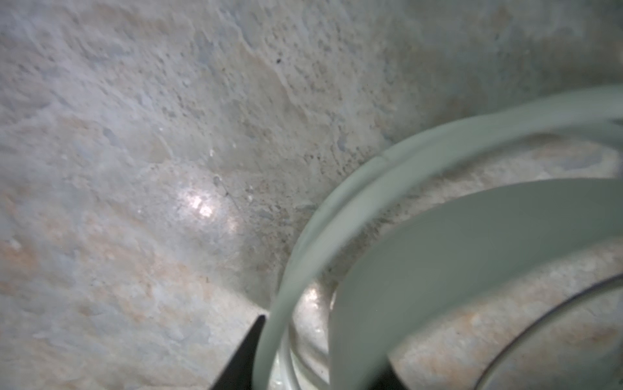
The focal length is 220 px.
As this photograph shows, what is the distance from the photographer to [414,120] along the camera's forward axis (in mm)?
82

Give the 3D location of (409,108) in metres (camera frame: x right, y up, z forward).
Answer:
(0.038, 0.032, 0.081)

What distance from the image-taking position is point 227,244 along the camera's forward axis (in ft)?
0.309

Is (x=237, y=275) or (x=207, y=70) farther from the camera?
(x=237, y=275)

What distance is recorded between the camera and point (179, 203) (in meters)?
0.089

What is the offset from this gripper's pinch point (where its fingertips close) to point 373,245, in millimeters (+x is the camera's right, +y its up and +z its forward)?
(30, 33, 2)

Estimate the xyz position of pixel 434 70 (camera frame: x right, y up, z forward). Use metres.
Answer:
(0.045, 0.043, 0.077)

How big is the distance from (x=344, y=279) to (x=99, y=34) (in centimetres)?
12.4

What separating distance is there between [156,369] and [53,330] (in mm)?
51

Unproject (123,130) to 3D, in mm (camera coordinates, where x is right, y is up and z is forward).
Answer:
(-68, 24, 81)

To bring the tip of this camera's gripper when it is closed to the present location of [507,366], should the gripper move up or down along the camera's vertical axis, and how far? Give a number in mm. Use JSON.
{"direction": "down", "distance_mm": 33}

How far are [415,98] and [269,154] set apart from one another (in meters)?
0.058

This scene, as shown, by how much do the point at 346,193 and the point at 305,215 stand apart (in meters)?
0.019

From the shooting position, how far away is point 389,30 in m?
0.074

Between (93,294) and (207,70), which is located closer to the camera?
(207,70)

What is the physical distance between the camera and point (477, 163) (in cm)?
8.7

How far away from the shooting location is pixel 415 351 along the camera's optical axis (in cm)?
11.4

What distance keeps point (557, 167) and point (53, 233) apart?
20.9 centimetres

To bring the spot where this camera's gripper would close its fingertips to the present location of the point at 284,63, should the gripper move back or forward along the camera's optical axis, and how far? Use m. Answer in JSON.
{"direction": "back", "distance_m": 0.018}

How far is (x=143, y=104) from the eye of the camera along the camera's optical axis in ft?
0.257

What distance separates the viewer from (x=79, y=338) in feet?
0.349

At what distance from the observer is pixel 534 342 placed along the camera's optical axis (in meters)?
0.114

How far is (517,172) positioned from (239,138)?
0.111 metres

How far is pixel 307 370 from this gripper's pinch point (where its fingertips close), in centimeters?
3.9

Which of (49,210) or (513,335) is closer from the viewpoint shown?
(49,210)
